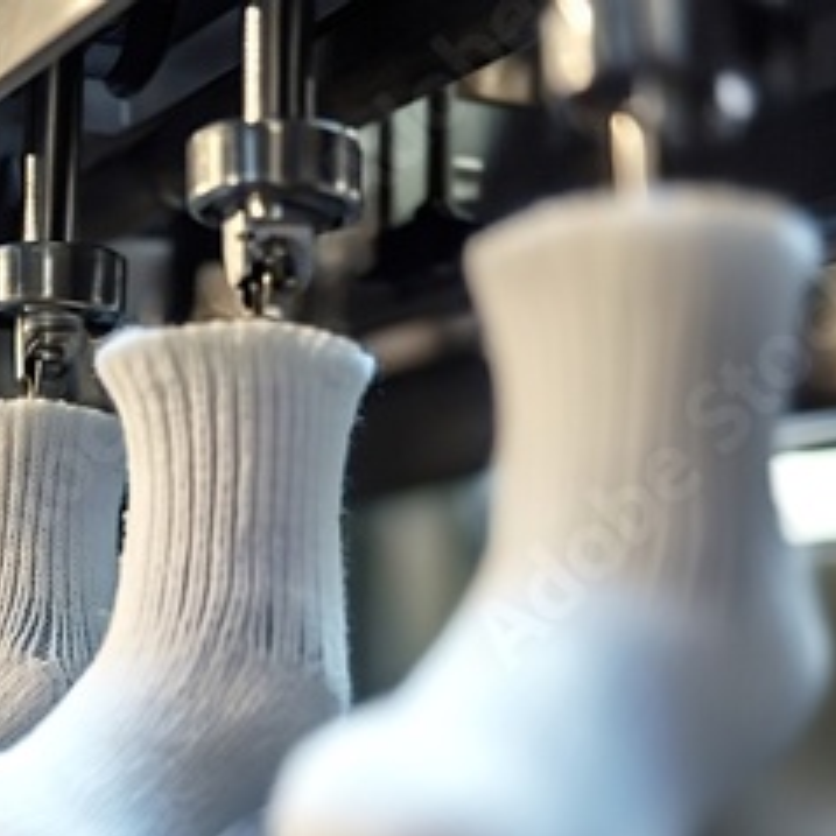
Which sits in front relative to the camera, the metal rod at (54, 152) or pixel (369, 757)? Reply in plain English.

It looks like pixel (369, 757) is nearer.

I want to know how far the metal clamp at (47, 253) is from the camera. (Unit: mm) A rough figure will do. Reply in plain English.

I'd estimate 1102 mm.

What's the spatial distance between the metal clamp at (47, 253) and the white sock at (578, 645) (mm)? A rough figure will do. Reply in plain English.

Roughly 345 mm in a straight line.

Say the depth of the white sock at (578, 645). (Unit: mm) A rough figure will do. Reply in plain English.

I'd say 806 mm.

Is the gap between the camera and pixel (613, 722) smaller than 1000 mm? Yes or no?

Yes

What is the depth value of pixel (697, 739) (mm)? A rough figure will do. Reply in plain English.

About 817 mm.

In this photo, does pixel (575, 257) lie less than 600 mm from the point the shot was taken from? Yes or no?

No

